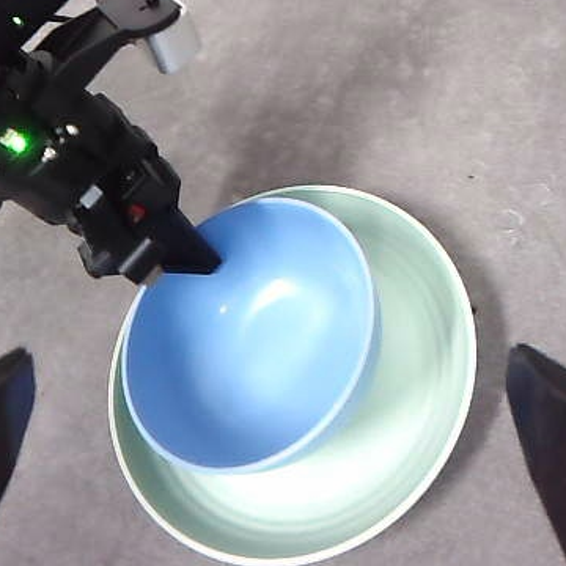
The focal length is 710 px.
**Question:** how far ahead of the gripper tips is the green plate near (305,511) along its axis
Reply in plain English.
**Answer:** The axial distance from the jaws to the green plate near (305,511) is 16.1 cm.

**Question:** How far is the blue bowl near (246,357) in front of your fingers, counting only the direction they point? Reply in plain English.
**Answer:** The forward offset of the blue bowl near (246,357) from the gripper's fingertips along the approach axis is 22.0 cm.

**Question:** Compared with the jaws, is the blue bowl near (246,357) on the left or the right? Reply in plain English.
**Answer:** Compared with the jaws, the blue bowl near (246,357) is off to the left.

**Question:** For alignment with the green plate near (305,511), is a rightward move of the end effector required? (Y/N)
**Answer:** Y

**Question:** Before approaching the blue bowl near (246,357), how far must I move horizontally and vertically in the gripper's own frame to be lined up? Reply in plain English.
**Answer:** The in-plane displacement from the gripper axis to the blue bowl near (246,357) amounts to 1.4 cm left and 14.5 cm down.

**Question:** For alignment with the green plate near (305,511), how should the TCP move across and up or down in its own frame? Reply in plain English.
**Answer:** The sideways and vertical offset from the gripper's axis to the green plate near (305,511) is 1.6 cm right and 19.2 cm down.

